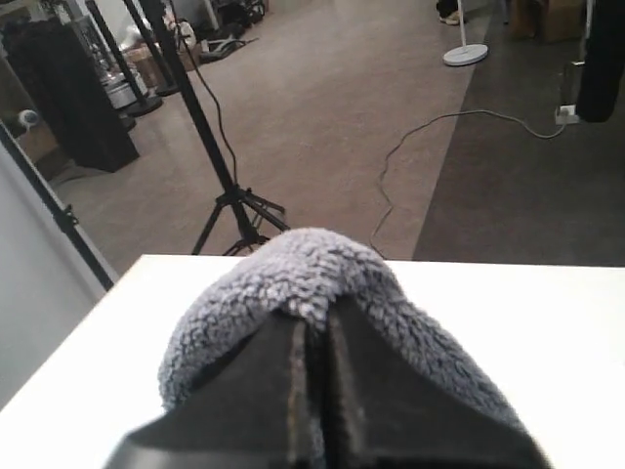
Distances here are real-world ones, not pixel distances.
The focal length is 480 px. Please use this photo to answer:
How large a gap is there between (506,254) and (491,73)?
1.40 meters

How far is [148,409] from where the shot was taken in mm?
445

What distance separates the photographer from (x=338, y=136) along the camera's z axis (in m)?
2.46

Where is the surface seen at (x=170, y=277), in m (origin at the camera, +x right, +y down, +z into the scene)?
(-0.177, 0.081, 0.607)

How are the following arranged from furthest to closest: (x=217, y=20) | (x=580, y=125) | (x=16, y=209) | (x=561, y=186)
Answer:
(x=217, y=20) → (x=580, y=125) → (x=561, y=186) → (x=16, y=209)

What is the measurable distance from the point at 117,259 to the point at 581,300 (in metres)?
2.03

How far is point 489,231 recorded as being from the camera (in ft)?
5.18

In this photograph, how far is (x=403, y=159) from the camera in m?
2.09

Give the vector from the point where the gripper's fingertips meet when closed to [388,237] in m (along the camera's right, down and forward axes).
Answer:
(0.273, 0.057, 1.581)

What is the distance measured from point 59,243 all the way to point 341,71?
2507mm

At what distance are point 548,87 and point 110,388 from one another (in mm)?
2294

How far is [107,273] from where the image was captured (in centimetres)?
103.8

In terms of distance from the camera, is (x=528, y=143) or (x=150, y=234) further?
(x=150, y=234)

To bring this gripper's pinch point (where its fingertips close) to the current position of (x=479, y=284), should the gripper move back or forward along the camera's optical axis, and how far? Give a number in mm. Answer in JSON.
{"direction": "forward", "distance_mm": 328}

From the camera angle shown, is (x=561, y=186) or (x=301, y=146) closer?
(x=561, y=186)

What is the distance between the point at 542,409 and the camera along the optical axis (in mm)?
340

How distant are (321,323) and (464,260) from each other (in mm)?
1492

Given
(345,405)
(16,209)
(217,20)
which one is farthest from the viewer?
(217,20)

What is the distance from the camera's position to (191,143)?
9.751ft

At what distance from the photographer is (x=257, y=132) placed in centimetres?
281.5

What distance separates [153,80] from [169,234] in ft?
8.06

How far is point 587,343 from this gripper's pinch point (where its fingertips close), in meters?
0.33

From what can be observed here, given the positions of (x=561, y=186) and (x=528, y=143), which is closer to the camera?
(x=561, y=186)

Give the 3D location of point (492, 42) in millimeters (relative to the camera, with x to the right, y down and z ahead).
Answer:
(1071, -1002, 2854)

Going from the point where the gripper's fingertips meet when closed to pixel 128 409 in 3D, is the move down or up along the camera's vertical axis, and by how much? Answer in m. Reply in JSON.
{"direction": "down", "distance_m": 0.152}

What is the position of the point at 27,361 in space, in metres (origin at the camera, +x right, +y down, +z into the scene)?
(-0.549, 0.288, 0.943)

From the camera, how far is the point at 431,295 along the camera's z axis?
17.86 inches
